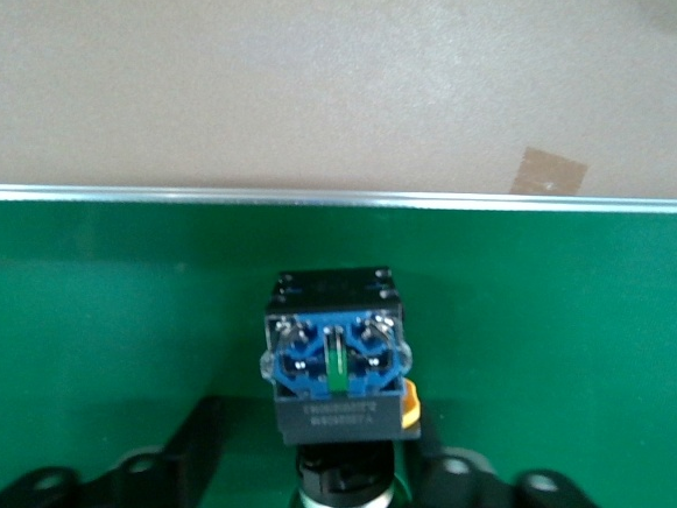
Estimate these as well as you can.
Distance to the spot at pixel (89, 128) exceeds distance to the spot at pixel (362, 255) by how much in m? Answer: 0.055 meters
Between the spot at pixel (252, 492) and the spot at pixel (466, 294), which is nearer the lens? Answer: the spot at pixel (466, 294)
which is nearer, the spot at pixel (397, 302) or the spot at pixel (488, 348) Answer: the spot at pixel (397, 302)
